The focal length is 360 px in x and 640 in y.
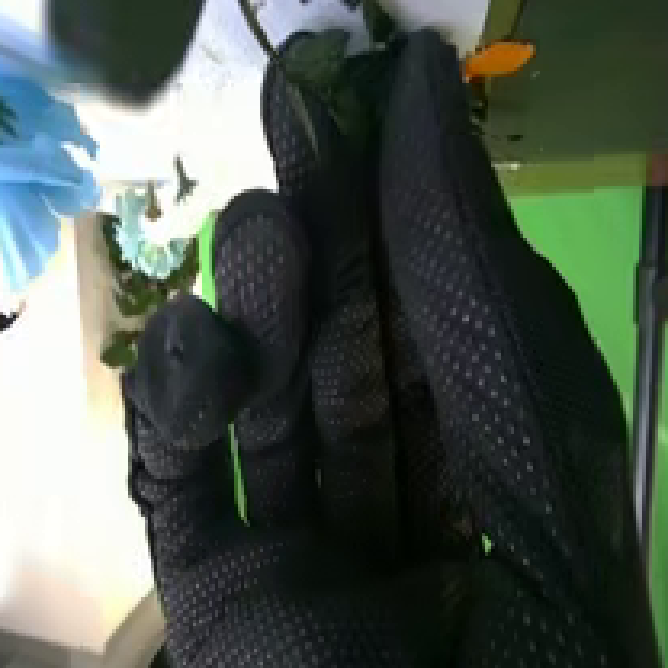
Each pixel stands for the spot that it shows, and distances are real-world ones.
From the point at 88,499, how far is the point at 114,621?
583 mm

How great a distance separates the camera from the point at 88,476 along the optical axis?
260.9cm

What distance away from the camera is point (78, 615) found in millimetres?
2692

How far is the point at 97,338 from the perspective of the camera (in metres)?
2.628

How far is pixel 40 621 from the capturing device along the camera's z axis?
274.0 centimetres

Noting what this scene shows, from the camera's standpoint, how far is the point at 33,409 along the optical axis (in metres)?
2.629

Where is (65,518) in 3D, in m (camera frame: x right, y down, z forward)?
(-1.959, 0.760, 2.661)

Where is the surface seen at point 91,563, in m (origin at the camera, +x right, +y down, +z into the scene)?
(-1.773, 0.946, 2.659)

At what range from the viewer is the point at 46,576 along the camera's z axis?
8.895ft

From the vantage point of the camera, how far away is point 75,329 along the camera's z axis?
2.548 metres

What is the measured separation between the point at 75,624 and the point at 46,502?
1.812 feet

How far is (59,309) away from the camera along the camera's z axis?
2.544 m

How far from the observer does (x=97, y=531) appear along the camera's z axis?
2.649 meters

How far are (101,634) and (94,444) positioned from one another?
800 mm

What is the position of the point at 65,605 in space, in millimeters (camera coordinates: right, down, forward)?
(-1990, 1135, 2701)
